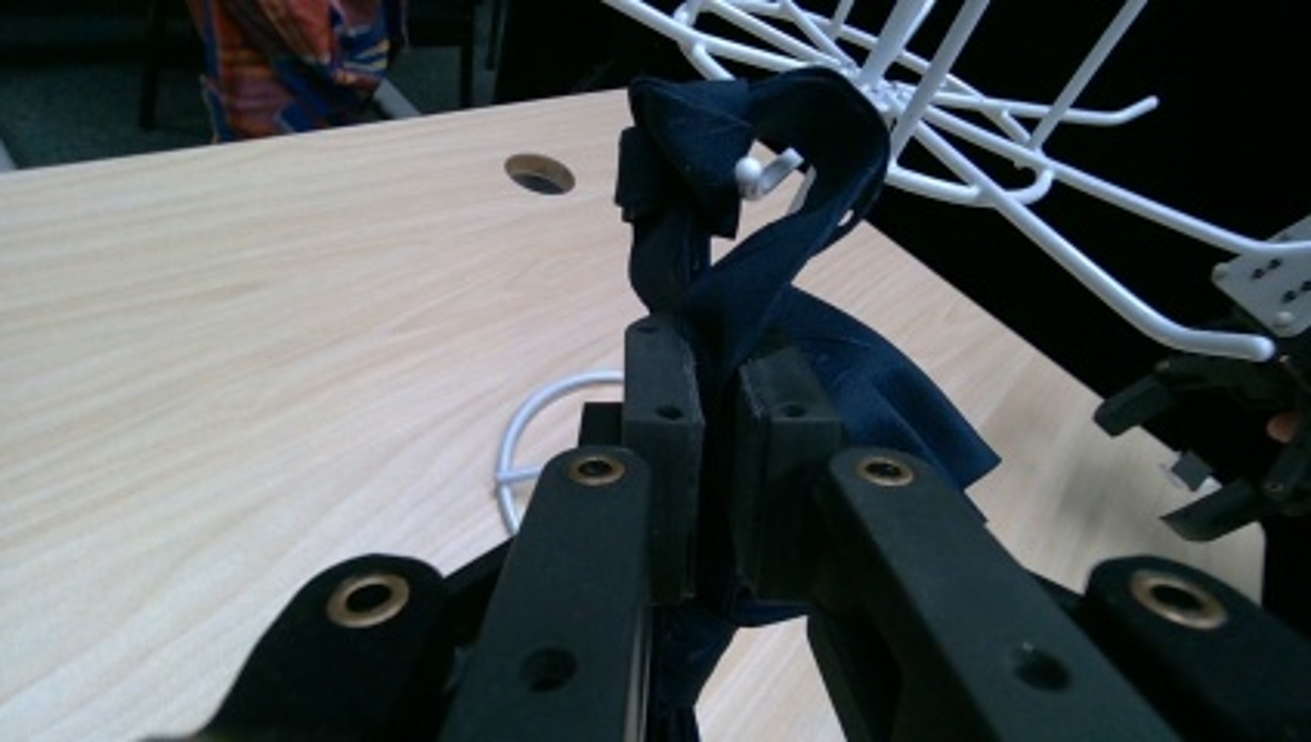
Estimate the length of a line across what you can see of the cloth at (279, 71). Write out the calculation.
Real span ≈ 22.5 cm
Edges: (205, 71), (384, 71)
Span in the image = 384 − 205 = 179 px
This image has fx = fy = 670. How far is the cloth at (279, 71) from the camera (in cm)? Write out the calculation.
Distance from the camera = focal length × real span ÷ span in the image = 670 × 22.5 ÷ 179 = 84.2 cm
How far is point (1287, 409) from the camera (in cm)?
33.7
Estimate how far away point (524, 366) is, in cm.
34.9
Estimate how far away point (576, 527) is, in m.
0.066
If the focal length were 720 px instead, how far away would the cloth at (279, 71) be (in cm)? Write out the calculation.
Distance from the camera = focal length × real span ÷ span in the image = 720 × 22.5 ÷ 179 = 90.5 cm
